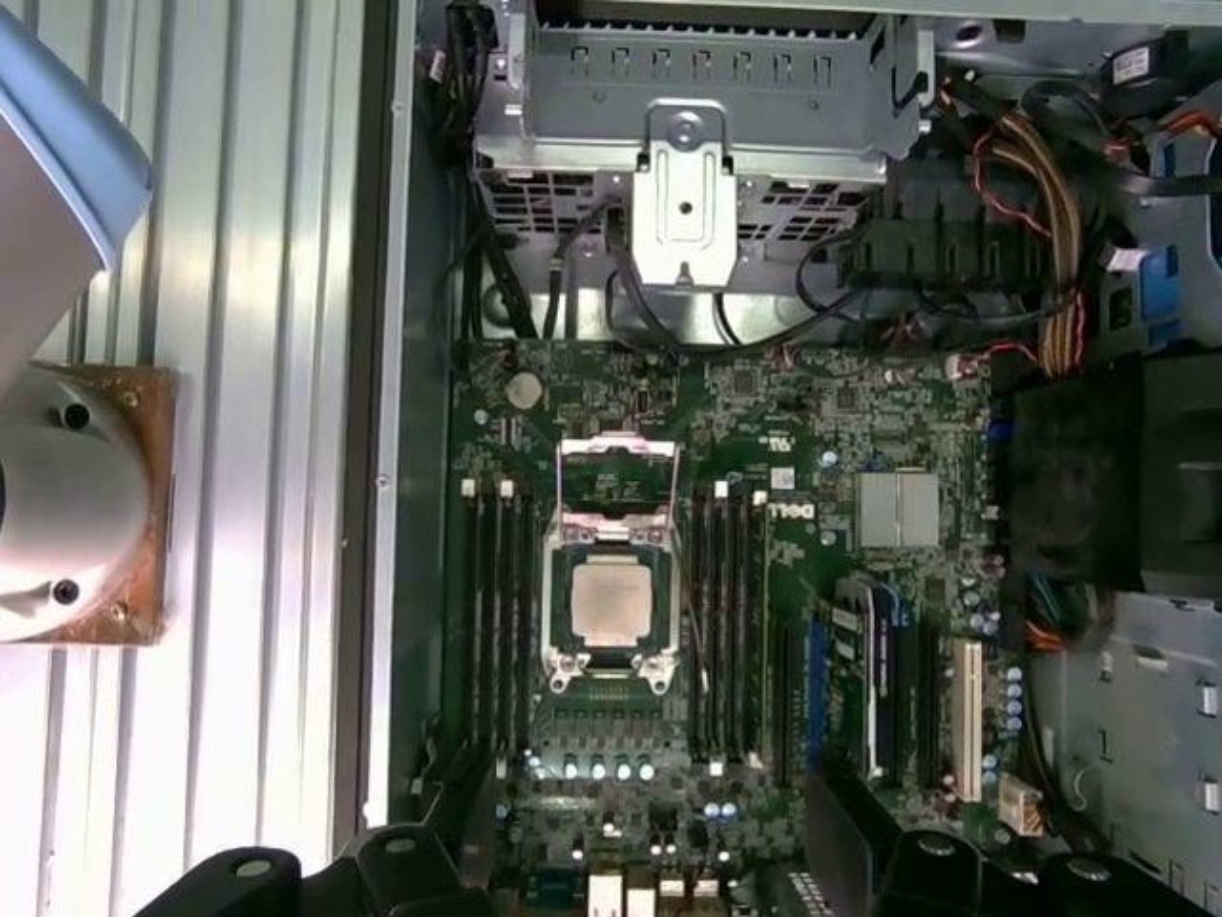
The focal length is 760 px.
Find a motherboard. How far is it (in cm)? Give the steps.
Position in the image: (722, 572)
Edge pixels: (447, 624), (1003, 624)
Size in the image = 1003 - 447 = 556 px
True size ≈ 30.8 cm
Distance from the camera = focal length × true size / size in the image = 760 × 30.8 / 556 = 42.1 cm
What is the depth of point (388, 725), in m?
0.267
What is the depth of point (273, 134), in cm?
44.7
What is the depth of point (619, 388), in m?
0.426
